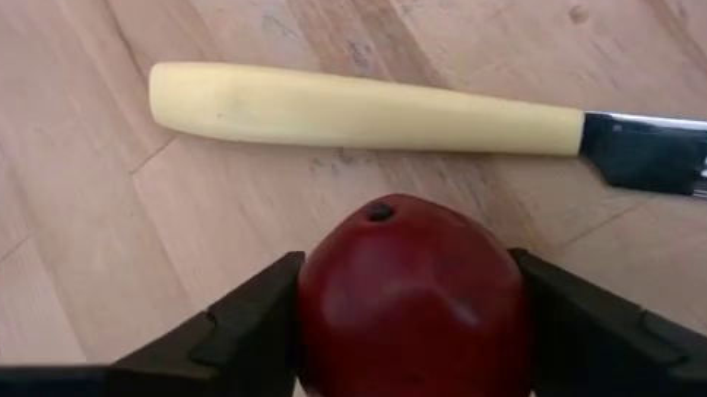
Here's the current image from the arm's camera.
How far away from the viewer does the dark red ball at 415,311 sit?

75 mm.

How far away from the viewer does the pale-handled knife at 355,108 sit?

108 mm.

How far away from the viewer does the spot at pixel 76,78 sit?

151 mm.

